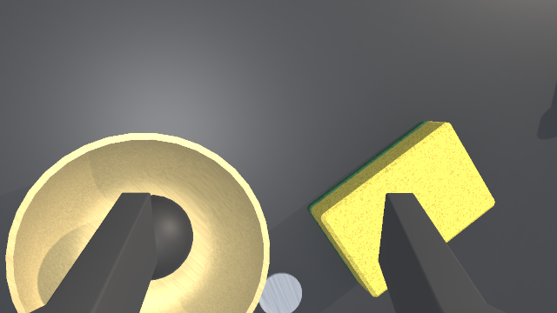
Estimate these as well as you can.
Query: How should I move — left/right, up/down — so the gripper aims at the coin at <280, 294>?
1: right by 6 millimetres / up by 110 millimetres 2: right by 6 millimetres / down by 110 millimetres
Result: 2: right by 6 millimetres / down by 110 millimetres
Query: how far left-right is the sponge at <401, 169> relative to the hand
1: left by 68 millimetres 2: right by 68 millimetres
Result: 2: right by 68 millimetres
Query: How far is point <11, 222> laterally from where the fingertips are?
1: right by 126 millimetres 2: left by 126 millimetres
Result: 2: left by 126 millimetres
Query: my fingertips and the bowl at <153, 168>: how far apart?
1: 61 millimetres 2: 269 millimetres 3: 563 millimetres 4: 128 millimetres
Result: 4: 128 millimetres
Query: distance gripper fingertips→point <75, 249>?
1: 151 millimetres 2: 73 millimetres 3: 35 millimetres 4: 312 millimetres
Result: 1: 151 millimetres
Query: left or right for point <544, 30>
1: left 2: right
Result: 2: right
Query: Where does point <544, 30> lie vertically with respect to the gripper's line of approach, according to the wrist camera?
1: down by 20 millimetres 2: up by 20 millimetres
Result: 2: up by 20 millimetres
